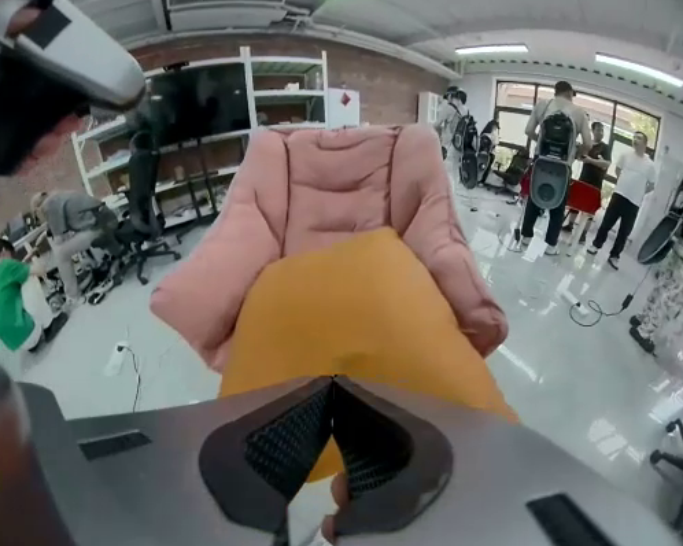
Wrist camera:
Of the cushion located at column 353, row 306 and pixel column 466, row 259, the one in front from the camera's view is the cushion located at column 353, row 306.
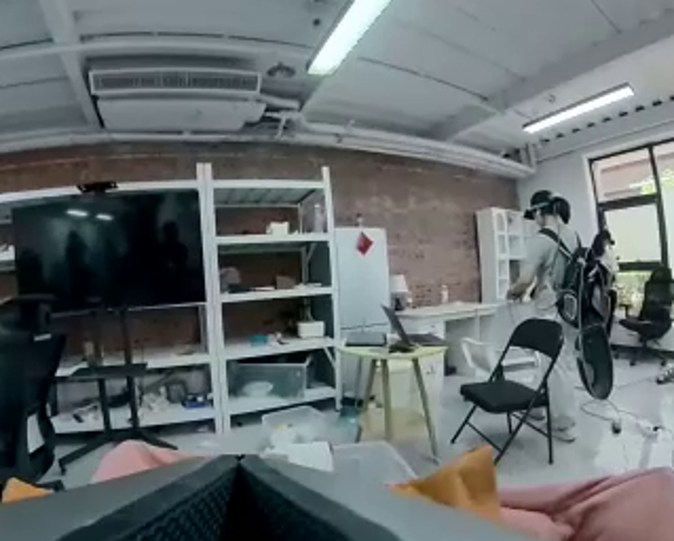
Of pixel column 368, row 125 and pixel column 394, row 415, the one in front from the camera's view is pixel column 394, row 415.
